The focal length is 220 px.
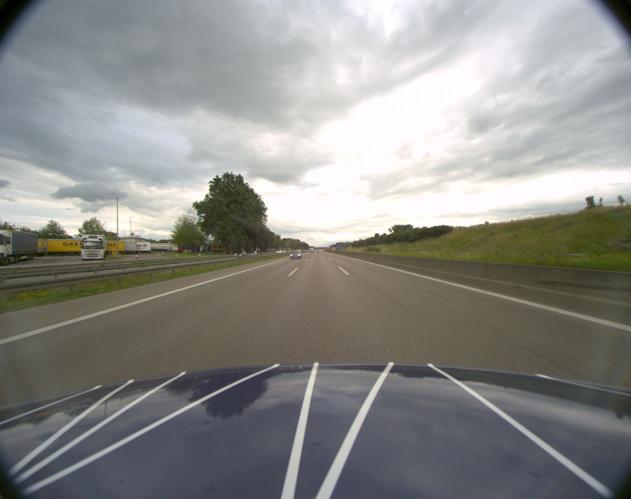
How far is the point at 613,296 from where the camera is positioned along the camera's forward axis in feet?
15.1

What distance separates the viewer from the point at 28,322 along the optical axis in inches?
222

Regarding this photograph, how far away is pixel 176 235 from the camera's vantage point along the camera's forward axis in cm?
6037

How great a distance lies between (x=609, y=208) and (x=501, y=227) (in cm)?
1914

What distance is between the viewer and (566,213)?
41.2m

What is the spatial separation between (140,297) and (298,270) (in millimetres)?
10289

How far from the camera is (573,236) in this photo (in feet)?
113

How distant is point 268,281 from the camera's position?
11954 millimetres

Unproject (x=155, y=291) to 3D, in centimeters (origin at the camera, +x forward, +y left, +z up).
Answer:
(976, 712, -172)

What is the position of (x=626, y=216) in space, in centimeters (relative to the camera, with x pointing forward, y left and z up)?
(3108, -4352, 498)

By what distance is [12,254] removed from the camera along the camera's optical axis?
83.3 ft

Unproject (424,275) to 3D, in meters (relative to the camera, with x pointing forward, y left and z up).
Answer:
(12.54, -6.11, -1.36)

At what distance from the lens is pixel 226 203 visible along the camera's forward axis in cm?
5812

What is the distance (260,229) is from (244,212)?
10.5 m

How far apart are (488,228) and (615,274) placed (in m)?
66.4

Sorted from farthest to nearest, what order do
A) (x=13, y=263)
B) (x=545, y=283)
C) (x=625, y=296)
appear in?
1. (x=13, y=263)
2. (x=545, y=283)
3. (x=625, y=296)

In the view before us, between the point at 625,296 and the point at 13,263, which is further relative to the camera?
the point at 13,263

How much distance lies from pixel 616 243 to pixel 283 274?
137 feet

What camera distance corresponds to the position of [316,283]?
10.8 m

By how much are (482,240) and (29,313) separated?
68042 millimetres

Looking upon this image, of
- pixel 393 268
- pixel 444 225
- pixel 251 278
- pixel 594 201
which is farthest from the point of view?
pixel 444 225

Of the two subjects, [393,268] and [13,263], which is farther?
[13,263]

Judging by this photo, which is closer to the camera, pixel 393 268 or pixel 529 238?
pixel 393 268
